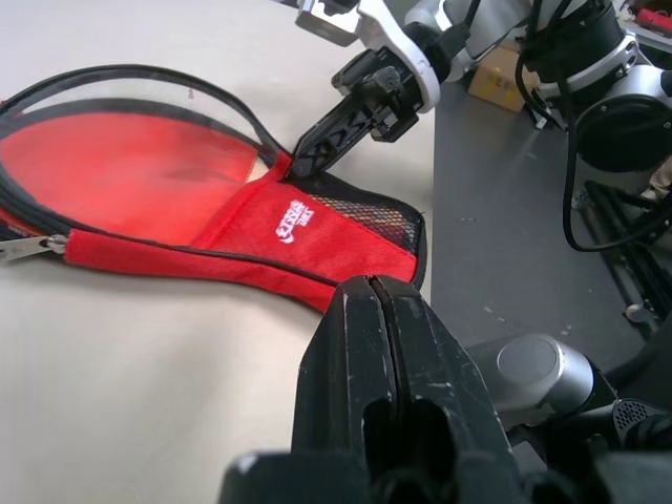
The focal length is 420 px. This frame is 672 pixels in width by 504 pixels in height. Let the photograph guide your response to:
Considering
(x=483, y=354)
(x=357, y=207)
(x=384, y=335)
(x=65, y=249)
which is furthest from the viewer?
(x=483, y=354)

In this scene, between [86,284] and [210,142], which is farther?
[210,142]

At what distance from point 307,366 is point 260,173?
0.779 feet

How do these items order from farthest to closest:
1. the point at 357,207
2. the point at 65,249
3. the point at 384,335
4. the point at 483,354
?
1. the point at 483,354
2. the point at 357,207
3. the point at 65,249
4. the point at 384,335

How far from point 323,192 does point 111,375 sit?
16.9 centimetres

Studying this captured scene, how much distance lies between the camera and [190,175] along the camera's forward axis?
10.55 inches

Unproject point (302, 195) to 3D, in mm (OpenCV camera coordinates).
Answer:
(-20, -40, 265)

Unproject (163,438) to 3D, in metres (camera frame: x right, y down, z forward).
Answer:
(-0.067, 0.071, 0.162)

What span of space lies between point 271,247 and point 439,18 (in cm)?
19.9

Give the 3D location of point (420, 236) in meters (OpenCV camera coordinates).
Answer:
(0.059, -0.014, 0.279)

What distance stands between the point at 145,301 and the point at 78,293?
0.030 m

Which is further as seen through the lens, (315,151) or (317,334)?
(315,151)

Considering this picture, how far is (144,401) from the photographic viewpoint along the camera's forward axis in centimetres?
17.0

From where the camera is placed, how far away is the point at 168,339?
19.1 cm

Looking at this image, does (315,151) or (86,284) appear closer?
(86,284)

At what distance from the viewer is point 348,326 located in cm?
6.9

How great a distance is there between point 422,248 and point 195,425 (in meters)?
0.174

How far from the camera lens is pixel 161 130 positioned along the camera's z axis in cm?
29.1

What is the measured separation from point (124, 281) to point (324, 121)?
6.46 inches

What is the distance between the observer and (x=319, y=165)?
0.294 m

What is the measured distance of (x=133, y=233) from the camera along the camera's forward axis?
21.8 centimetres

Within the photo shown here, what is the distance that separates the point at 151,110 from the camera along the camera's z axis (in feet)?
0.997

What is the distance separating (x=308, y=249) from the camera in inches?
9.28
